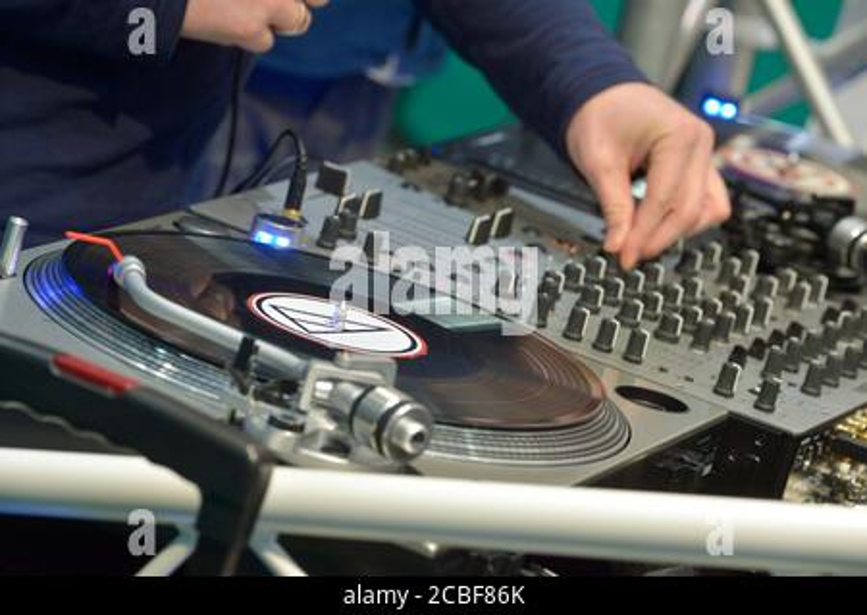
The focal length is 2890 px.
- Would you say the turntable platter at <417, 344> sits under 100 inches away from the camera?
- Yes.
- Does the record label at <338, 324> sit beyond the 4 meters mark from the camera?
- No.
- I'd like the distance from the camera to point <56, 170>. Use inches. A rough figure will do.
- Roughly 71 inches.
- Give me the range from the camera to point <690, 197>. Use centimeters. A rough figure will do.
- Roughly 187 centimeters.
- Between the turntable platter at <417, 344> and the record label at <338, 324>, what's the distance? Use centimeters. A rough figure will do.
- Roughly 5 centimeters.
